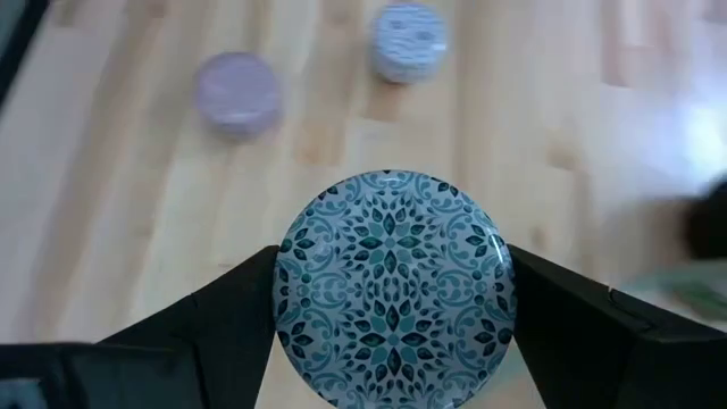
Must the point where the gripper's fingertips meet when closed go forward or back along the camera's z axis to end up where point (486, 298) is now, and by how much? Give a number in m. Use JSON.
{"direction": "back", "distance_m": 0.023}

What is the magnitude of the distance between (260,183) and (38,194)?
166 millimetres

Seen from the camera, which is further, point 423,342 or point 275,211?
point 275,211

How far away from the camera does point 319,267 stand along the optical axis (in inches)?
3.53

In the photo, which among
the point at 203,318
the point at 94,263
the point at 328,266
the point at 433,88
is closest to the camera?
the point at 203,318

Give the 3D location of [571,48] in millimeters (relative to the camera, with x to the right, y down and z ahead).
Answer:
(208, -153, 364)

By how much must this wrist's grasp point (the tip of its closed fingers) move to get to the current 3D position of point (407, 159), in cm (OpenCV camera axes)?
(2.8, -5.5, 20.5)

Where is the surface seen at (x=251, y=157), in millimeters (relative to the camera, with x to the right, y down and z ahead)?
(-90, -37, 302)

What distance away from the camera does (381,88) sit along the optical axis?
0.331m

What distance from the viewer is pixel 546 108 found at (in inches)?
13.44

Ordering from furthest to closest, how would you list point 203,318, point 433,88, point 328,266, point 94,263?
point 433,88 > point 94,263 > point 328,266 > point 203,318

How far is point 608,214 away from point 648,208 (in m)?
0.040

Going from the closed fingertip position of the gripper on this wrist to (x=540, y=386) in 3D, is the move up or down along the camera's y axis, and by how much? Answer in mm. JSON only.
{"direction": "down", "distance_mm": 25}

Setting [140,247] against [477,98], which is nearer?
[140,247]

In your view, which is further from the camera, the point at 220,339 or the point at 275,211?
the point at 275,211

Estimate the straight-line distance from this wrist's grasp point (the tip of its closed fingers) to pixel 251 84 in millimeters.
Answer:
216

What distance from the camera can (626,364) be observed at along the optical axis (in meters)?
0.062

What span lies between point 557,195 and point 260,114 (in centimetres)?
25.5

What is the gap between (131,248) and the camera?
274mm

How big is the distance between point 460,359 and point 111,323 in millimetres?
270

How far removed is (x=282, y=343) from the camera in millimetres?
88

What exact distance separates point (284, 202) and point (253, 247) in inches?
1.64

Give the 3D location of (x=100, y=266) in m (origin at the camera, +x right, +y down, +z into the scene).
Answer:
(-0.191, 0.047, 0.268)

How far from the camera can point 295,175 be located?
30.1 centimetres

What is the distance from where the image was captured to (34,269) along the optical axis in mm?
263

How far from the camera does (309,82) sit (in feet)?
1.071

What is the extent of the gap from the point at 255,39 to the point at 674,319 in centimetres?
35.2
